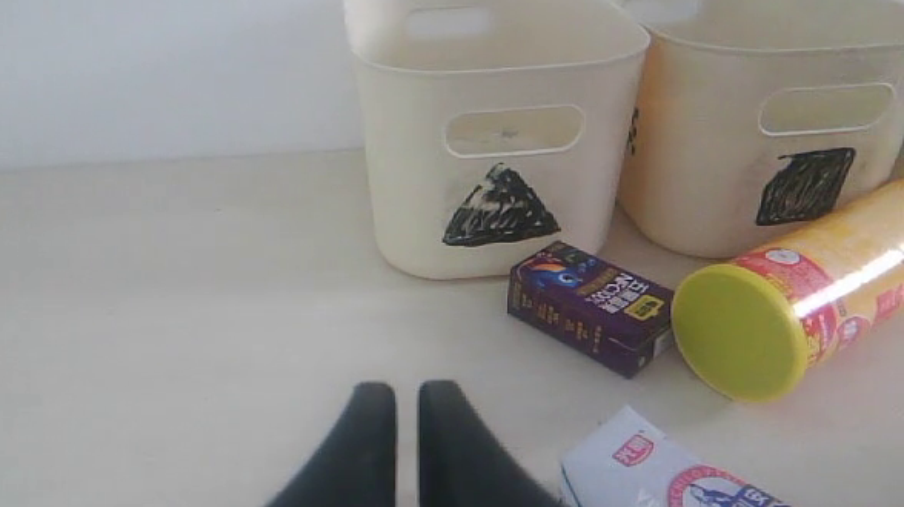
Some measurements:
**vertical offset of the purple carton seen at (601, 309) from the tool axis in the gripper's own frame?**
Down by 0.09 m.

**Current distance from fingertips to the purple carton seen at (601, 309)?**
0.30 m.

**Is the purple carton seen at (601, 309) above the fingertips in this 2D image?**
Yes.

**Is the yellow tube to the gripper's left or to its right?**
Right.

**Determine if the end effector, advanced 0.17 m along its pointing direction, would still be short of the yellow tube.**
Yes.

